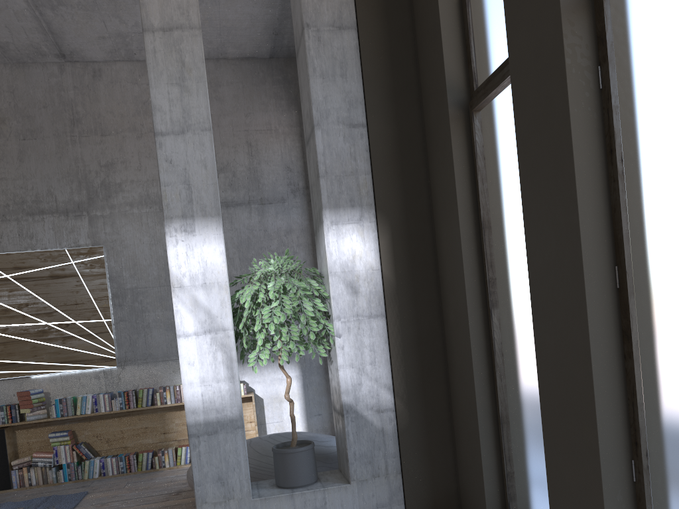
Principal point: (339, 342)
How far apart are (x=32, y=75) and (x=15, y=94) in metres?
0.31

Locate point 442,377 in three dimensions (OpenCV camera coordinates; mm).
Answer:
(802, 275, 4523)

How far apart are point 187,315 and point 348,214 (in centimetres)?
140

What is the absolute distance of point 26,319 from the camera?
7083mm

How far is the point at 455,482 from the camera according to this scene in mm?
4554

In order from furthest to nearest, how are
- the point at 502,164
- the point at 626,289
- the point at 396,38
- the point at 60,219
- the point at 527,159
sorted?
1. the point at 60,219
2. the point at 396,38
3. the point at 502,164
4. the point at 527,159
5. the point at 626,289

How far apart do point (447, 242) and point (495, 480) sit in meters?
1.73

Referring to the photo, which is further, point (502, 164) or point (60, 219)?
point (60, 219)

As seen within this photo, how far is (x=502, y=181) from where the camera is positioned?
12.3 feet

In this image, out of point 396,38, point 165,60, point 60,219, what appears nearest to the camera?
point 165,60

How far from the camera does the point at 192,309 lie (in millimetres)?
4182

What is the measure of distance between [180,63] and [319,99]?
1018 millimetres

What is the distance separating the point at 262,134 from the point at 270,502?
5139mm

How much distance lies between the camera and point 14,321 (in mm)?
7050

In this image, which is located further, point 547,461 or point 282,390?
point 282,390

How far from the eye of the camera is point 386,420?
14.6 feet

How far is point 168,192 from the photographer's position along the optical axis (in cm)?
414

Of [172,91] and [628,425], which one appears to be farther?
[172,91]

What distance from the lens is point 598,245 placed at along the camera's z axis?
268cm

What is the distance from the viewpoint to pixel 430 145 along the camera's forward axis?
436 centimetres

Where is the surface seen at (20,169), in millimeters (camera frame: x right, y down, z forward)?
(-3893, -2107, 7090)

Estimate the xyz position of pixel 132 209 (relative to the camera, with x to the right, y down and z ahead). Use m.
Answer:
(-2.61, -1.67, 7.33)

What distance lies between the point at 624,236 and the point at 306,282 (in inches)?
97.6
